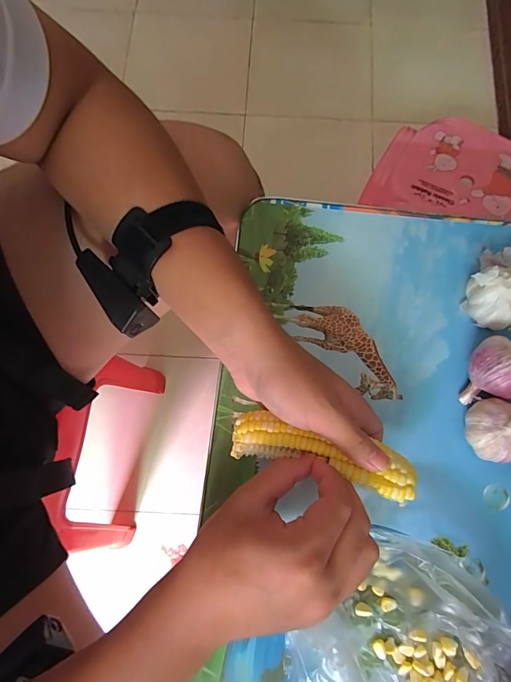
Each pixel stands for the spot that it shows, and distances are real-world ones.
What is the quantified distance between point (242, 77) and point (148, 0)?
40.9 cm

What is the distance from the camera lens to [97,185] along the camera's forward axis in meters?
0.285

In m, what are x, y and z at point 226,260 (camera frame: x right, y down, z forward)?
(-0.019, -0.053, 0.274)

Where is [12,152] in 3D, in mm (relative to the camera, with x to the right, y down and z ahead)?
(-170, -128, 303)

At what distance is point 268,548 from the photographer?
0.590 feet

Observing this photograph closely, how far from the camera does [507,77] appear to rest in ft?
3.575

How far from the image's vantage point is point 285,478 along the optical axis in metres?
0.226

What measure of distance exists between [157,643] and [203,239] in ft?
0.820

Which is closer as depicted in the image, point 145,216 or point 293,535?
point 293,535

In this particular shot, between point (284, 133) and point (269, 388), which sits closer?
point (269, 388)

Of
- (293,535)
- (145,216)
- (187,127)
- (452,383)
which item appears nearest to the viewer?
(293,535)

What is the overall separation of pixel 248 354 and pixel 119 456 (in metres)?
0.662

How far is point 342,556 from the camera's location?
188 millimetres

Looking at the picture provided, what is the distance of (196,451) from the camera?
0.792 metres

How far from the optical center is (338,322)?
1.136 ft

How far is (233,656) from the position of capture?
25.5 centimetres

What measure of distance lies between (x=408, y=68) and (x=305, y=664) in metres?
1.395

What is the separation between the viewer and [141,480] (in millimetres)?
785

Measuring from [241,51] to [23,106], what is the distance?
119.1 cm

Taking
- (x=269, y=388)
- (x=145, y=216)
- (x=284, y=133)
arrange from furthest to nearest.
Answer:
(x=284, y=133)
(x=145, y=216)
(x=269, y=388)

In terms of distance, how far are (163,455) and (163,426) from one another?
60 millimetres

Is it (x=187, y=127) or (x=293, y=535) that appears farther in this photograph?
(x=187, y=127)

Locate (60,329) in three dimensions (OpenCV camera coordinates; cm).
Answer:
(-18.9, -0.5, 38.9)
